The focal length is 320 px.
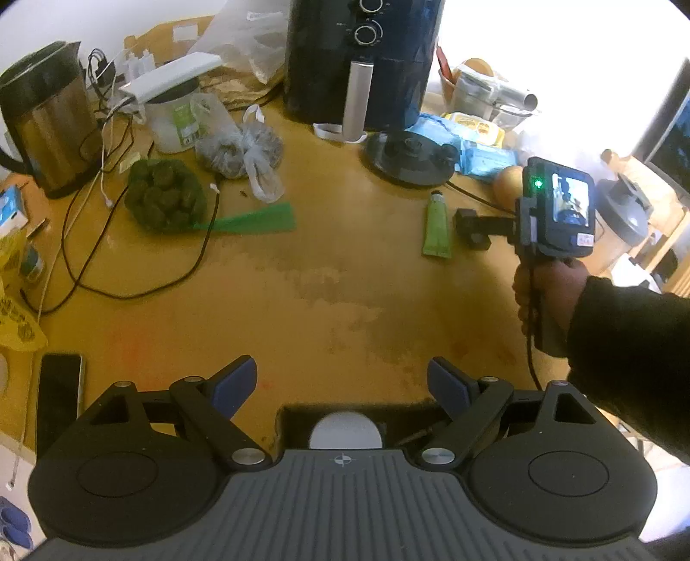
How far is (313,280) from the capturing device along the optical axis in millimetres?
336

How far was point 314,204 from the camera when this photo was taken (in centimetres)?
38.1

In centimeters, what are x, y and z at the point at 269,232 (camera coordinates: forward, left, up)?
(34.7, 8.0, 5.2)

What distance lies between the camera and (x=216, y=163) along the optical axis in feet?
1.096

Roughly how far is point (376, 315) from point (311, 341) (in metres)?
0.071

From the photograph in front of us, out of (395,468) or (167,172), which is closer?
(395,468)

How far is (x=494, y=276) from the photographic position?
34.8 centimetres

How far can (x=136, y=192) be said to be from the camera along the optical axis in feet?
0.926

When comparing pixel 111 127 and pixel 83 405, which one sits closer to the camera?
pixel 83 405

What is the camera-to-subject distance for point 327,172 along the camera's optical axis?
40.6 centimetres

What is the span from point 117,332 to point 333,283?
0.777 feet

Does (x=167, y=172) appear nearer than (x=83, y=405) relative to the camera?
No

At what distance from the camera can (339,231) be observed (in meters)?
0.369

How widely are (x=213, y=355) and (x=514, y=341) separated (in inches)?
12.24

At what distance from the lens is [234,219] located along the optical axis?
0.333 m

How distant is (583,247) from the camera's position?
0.736ft

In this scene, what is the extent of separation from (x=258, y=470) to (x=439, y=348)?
277mm

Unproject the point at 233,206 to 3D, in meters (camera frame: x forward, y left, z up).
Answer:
(0.339, 0.123, 0.083)

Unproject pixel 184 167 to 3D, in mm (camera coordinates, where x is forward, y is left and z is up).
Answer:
(306, 173, 124)

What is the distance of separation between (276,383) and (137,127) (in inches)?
16.80

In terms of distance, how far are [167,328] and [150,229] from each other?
120 millimetres

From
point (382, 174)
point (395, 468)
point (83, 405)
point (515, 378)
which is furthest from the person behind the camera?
point (382, 174)

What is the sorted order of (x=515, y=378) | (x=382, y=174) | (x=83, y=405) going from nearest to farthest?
(x=83, y=405) → (x=515, y=378) → (x=382, y=174)
